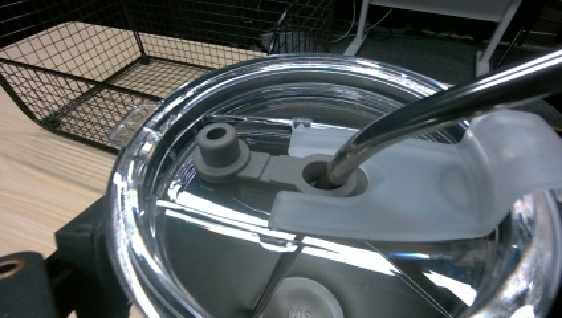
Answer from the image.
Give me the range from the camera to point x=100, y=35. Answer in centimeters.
56.3 cm.
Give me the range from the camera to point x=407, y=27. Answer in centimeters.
200.7 cm.
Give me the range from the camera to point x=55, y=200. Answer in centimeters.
28.6 cm.
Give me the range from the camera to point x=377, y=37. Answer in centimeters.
198.7 cm.
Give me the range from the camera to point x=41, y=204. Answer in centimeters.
28.3 cm.
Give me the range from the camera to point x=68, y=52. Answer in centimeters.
51.7 cm.
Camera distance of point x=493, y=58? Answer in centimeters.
171.7 cm.
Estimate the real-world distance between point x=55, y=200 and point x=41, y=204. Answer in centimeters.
1.2 cm.
